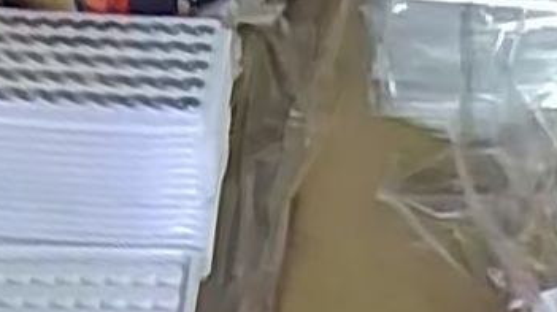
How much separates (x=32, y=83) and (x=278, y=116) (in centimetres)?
14.0

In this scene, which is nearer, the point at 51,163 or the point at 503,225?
the point at 503,225

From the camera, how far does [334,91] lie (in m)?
0.598

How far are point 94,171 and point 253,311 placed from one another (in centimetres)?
9.5

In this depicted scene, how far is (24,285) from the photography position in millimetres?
518

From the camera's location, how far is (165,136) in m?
0.512

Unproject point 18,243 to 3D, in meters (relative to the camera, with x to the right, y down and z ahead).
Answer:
(-0.120, 0.040, 0.534)

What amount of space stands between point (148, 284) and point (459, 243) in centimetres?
13.9

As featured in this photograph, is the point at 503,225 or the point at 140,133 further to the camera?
the point at 140,133

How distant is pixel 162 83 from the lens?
536mm

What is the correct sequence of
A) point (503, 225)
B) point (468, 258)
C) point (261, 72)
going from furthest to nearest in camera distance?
point (261, 72) > point (468, 258) > point (503, 225)

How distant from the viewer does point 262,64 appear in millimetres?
657

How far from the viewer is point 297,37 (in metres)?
0.700

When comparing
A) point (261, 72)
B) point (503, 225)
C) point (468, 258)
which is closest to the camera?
point (503, 225)

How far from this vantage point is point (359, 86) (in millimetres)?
599

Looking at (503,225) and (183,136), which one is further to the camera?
(183,136)

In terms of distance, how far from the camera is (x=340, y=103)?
589mm

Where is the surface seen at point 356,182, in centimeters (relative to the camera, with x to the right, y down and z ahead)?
(3.6, 1.3, 53.8)

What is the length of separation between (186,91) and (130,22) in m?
0.061

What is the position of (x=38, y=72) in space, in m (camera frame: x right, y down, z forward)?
(-0.112, -0.039, 0.544)

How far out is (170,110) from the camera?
1.693 feet

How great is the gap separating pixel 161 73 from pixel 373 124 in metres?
0.109

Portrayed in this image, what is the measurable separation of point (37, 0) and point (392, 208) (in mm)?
222
